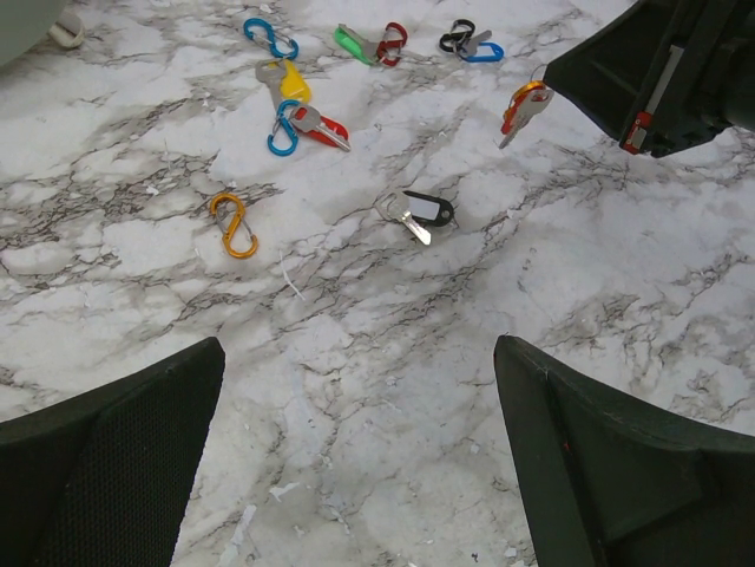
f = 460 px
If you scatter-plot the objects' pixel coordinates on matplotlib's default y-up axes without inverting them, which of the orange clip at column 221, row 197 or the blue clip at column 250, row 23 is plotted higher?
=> the orange clip
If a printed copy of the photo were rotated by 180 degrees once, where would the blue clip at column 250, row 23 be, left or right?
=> right
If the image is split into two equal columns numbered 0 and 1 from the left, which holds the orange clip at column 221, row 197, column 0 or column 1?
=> column 0
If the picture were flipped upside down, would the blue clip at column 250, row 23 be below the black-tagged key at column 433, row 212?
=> yes
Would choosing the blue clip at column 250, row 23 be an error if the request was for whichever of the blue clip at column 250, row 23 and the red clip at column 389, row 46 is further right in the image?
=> yes
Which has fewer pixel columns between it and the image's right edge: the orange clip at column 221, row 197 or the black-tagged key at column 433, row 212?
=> the black-tagged key
